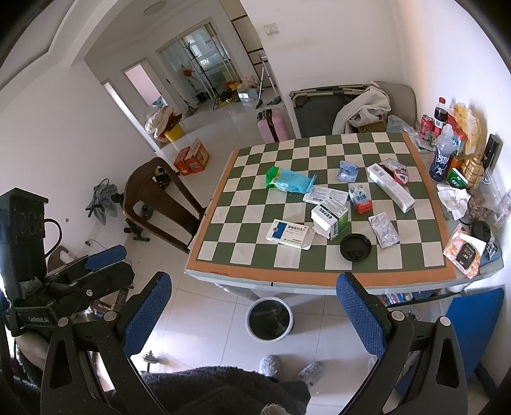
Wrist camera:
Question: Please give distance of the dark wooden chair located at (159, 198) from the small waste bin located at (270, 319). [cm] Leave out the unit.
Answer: 94.2

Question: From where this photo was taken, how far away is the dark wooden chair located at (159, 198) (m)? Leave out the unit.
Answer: 1.045

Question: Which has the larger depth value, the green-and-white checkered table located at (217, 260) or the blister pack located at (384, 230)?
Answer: green-and-white checkered table

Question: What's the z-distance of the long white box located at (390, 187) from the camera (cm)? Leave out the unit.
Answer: 51.8

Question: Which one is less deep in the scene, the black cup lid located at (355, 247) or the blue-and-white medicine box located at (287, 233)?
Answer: black cup lid

